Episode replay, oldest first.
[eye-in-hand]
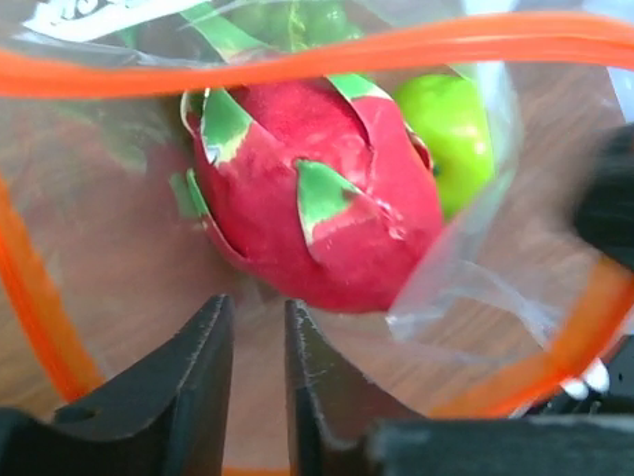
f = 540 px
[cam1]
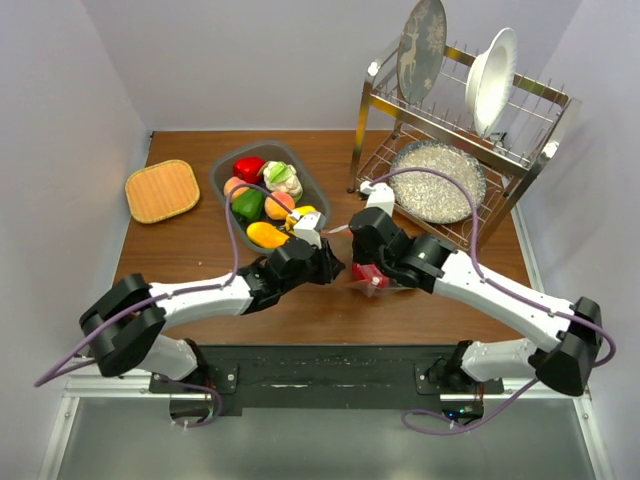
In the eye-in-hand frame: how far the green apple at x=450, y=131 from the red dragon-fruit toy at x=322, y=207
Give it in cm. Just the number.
10.5
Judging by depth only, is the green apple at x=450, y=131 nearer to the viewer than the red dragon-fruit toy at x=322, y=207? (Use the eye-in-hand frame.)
No.
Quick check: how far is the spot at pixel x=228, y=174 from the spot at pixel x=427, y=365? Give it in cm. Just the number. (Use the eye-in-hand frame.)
19.7
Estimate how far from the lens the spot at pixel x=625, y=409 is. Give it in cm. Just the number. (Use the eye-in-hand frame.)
40.9
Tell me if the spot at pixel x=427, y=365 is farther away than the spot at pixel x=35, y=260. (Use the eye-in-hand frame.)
Yes.
